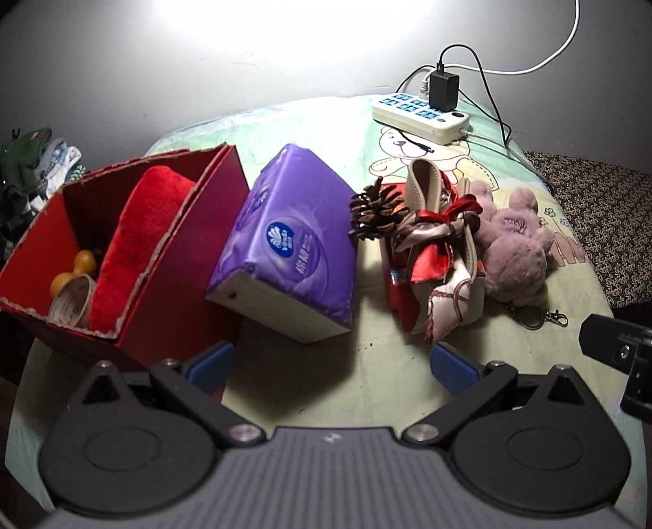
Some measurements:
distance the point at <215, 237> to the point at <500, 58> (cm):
65
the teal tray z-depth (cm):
not in frame
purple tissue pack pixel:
<287, 240>
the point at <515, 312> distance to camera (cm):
24
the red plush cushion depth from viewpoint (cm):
17
